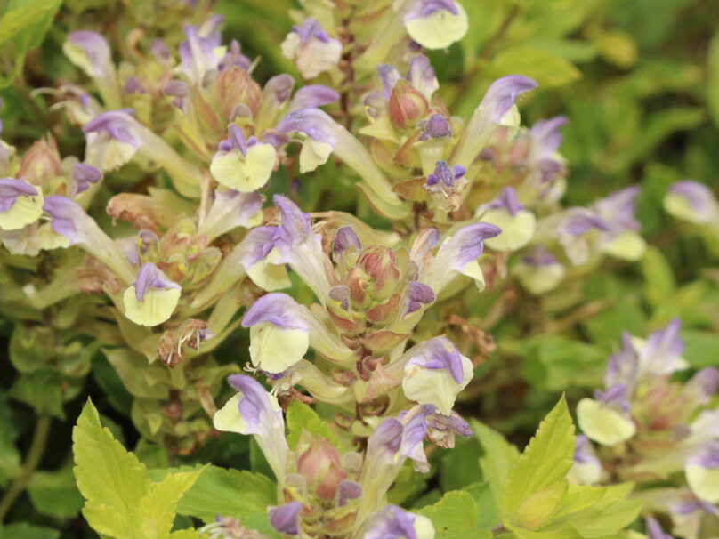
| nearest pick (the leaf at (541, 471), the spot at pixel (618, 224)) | The leaf at (541, 471) |
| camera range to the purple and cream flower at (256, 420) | 0.289 meters |
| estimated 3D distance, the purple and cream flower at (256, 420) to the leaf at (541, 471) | 0.060 meters |
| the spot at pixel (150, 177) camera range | 0.354 meters |
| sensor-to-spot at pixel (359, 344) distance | 0.299 meters |
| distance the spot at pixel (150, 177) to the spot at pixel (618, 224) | 0.139 meters |
